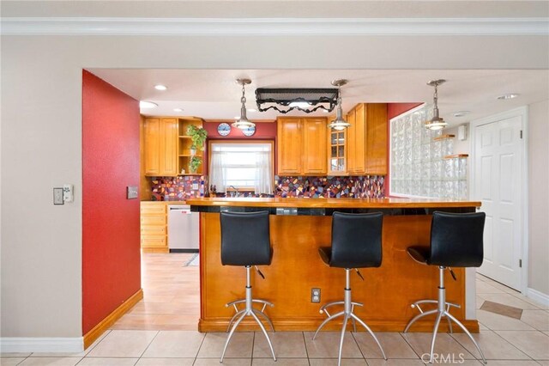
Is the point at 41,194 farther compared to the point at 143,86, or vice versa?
the point at 143,86

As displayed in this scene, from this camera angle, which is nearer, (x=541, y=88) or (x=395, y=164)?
(x=541, y=88)

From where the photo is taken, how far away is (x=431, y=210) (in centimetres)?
225

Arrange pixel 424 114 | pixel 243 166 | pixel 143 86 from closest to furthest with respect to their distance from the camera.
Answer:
1. pixel 143 86
2. pixel 424 114
3. pixel 243 166

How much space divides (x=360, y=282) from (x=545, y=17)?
255 centimetres

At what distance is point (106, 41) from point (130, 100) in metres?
0.79

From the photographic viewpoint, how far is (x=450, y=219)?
6.73 feet

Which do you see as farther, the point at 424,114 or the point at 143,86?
the point at 424,114

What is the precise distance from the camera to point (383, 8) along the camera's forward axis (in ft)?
6.53

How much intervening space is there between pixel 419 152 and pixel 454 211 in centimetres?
164

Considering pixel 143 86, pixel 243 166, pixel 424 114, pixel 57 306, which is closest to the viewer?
pixel 57 306

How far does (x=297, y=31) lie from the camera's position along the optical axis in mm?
2189

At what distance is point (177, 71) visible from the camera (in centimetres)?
225

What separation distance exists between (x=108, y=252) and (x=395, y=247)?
2.60m

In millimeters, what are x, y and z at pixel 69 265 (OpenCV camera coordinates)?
(-1616, 644, 2172)

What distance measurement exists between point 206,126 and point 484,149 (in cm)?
471

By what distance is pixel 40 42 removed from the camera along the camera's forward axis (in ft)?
7.17

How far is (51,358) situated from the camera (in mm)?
2084

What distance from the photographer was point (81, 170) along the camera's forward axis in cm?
219

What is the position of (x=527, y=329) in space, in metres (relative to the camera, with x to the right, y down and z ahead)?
(2.29, 1.32, 2.50)

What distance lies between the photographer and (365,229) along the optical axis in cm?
204

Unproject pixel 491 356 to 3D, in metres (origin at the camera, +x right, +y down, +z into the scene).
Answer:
(1.66, 1.33, 2.11)

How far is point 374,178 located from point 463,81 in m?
2.48
